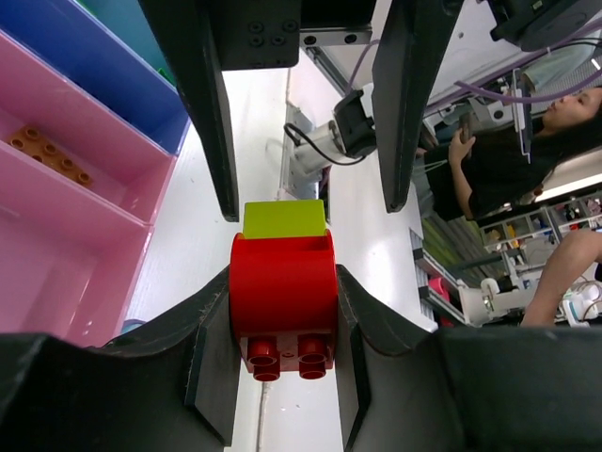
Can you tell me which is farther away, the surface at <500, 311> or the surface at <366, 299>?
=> the surface at <500, 311>
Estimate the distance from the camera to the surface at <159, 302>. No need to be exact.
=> 35 cm
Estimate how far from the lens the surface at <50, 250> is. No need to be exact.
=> 28 cm
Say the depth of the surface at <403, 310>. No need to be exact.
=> 79 cm
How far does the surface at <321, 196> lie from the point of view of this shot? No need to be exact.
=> 66 cm
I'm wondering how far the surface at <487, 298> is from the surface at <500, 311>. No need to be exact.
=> 5 cm
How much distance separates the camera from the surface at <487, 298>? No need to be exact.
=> 110 cm
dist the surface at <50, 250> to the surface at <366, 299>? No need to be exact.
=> 28 cm
